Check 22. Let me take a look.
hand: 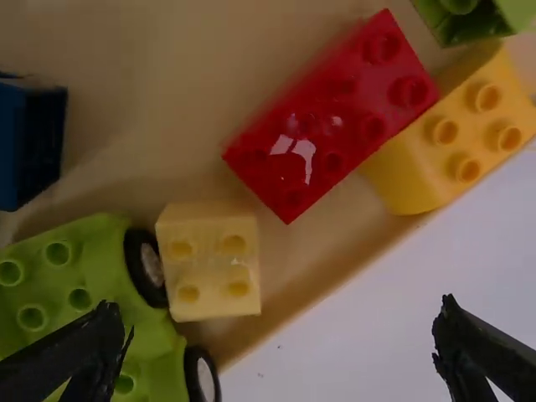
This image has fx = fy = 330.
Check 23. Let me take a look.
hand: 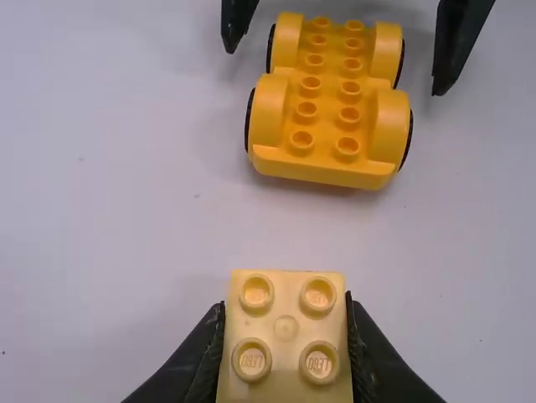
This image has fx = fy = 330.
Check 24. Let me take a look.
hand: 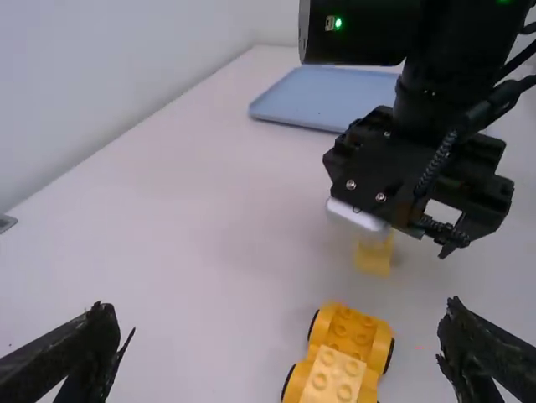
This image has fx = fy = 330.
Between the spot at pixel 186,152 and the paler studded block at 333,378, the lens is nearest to the paler studded block at 333,378.
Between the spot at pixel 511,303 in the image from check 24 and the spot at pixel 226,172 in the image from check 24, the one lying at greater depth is the spot at pixel 226,172 in the image from check 24.
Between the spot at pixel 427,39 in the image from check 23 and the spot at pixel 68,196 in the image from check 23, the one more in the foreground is the spot at pixel 68,196 in the image from check 23.
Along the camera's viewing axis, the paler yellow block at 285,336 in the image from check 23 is 81 millimeters out.
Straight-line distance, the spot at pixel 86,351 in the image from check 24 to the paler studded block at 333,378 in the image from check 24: 167 millimeters.
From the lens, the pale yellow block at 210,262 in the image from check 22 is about 110 millimeters away.
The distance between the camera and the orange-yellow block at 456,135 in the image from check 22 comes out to 103 millimeters.
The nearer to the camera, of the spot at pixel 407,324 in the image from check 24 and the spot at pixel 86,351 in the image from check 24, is the spot at pixel 86,351 in the image from check 24.
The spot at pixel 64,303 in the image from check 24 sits 298 millimeters from the camera.
